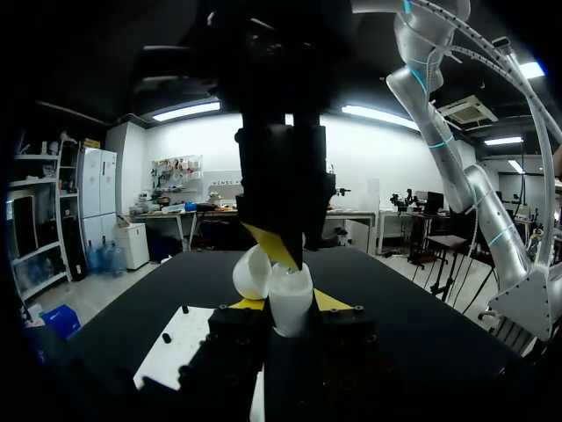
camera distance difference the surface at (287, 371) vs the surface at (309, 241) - 0.05 meters.
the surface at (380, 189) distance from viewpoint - 3.17 meters.
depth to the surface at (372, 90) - 2.49 meters.
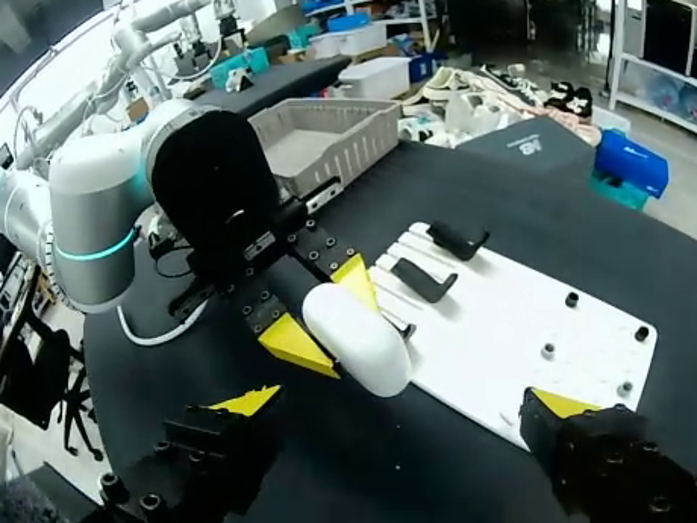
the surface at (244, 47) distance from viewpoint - 1.18 meters.
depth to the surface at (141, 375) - 0.36 meters.
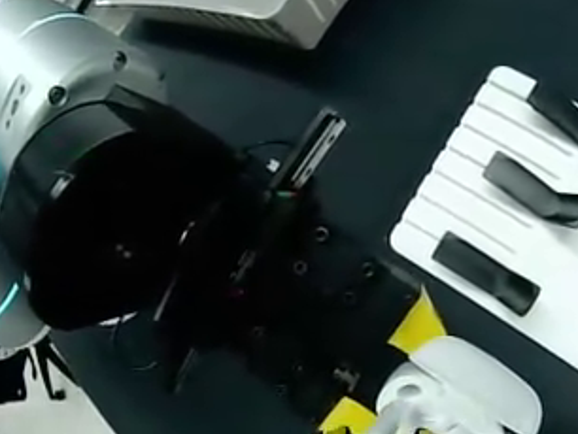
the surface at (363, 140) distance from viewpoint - 0.30 meters.
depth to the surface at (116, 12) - 0.54 meters.
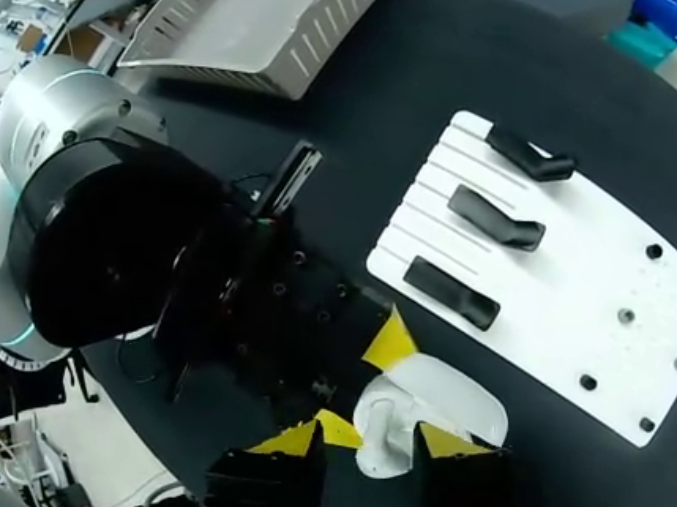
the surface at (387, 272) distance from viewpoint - 0.26 meters.
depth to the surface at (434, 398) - 0.10 meters.
